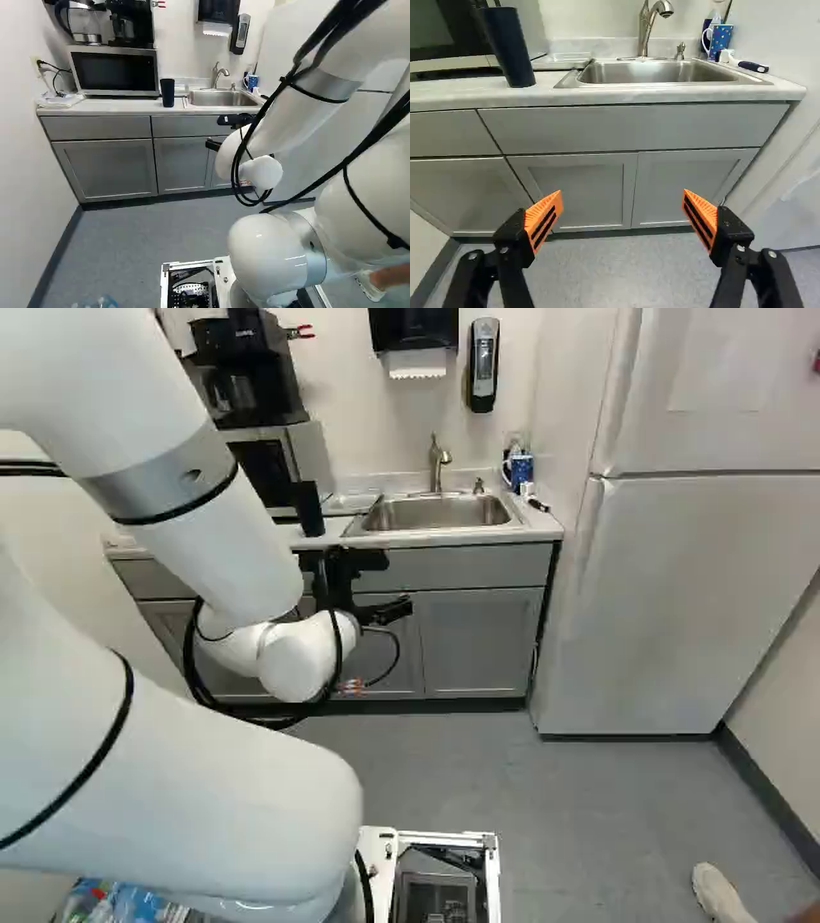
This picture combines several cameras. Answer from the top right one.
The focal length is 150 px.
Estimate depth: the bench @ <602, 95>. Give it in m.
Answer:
0.407
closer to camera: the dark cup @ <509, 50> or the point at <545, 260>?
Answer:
dark cup @ <509, 50>
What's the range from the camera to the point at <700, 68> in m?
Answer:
0.725
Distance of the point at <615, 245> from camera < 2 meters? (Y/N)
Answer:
Y
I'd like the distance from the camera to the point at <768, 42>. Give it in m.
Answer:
0.533
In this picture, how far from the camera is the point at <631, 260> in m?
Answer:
0.880
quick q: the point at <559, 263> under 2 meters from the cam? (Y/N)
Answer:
Y
